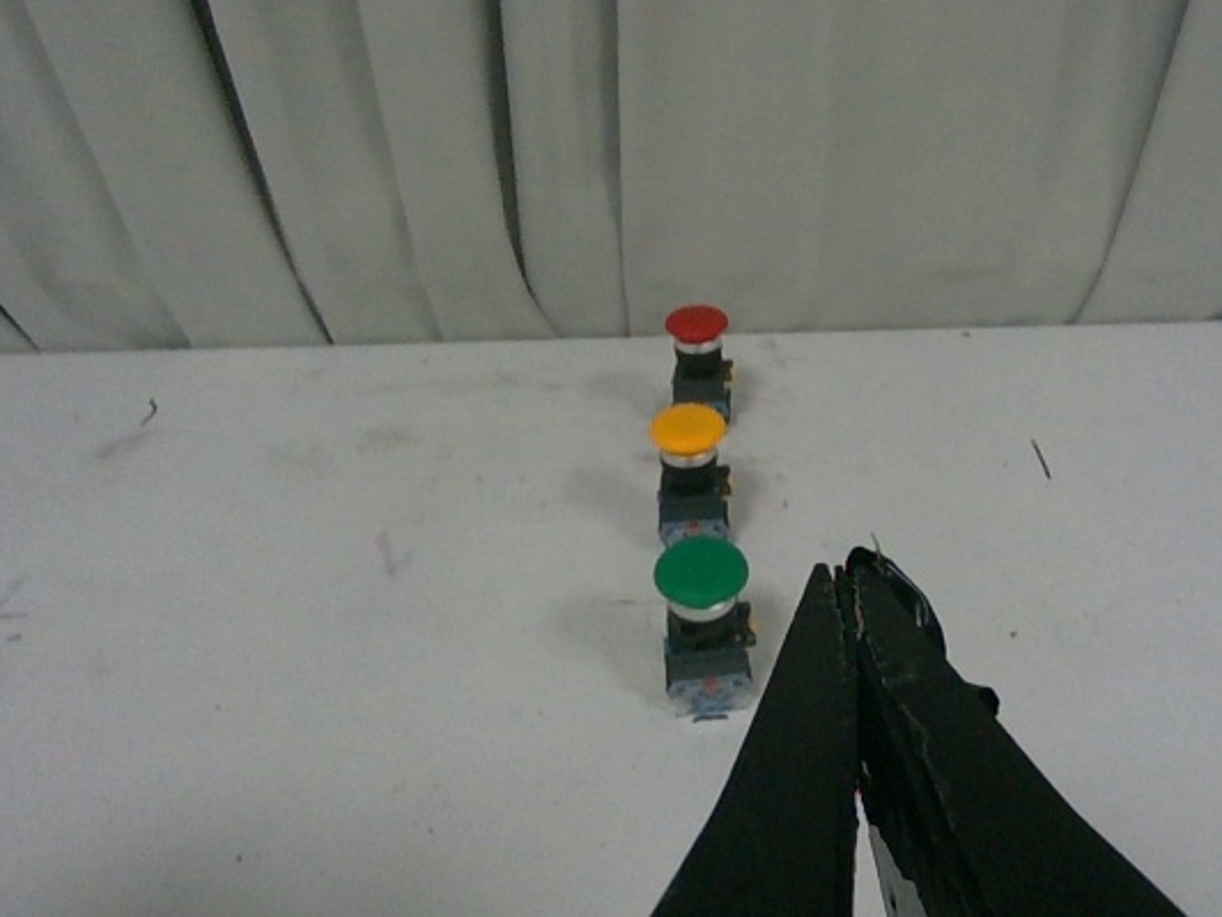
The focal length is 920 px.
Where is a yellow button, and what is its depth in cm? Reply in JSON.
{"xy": [687, 428], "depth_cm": 45.5}
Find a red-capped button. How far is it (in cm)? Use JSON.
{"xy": [692, 325], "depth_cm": 55.1}
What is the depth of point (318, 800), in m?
0.374
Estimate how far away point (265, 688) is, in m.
0.423
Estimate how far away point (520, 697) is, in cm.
41.4
